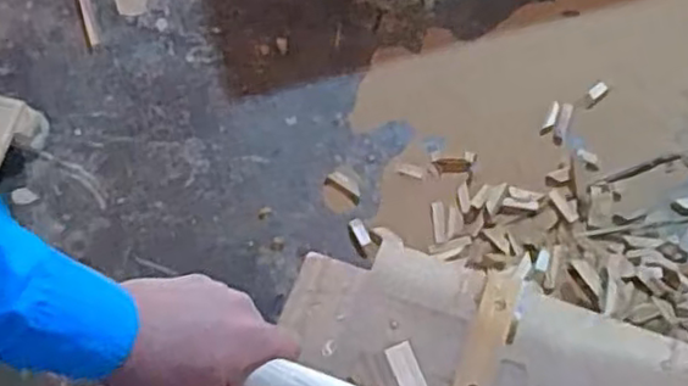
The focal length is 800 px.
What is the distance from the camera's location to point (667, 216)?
148.0 centimetres

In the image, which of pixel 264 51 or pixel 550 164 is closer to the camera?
pixel 550 164

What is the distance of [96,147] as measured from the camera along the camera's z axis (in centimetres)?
162.3

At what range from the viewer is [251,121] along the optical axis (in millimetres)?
1632

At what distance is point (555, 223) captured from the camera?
149.4 centimetres

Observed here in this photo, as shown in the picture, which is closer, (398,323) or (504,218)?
(398,323)

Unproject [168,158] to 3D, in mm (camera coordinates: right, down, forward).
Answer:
(-341, -69, 1615)

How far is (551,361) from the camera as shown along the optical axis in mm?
582

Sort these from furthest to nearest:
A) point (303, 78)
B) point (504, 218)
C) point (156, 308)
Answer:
1. point (303, 78)
2. point (504, 218)
3. point (156, 308)

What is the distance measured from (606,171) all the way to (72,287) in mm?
1243

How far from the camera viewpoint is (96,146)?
1626 mm

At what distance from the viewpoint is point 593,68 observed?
1.632m

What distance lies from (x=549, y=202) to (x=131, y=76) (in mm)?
899

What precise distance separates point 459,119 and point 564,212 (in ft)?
0.925

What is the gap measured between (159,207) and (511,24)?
818mm

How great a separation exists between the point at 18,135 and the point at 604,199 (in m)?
1.133

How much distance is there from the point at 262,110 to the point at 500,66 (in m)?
0.501

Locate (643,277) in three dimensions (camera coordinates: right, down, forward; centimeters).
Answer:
(54.7, 15.5, 141.5)

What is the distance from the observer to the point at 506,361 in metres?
0.584

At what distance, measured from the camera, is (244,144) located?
5.282 feet

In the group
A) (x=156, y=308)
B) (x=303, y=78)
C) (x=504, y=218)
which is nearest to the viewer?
(x=156, y=308)

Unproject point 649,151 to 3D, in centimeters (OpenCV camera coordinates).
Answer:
(61.8, -8.3, 155.3)
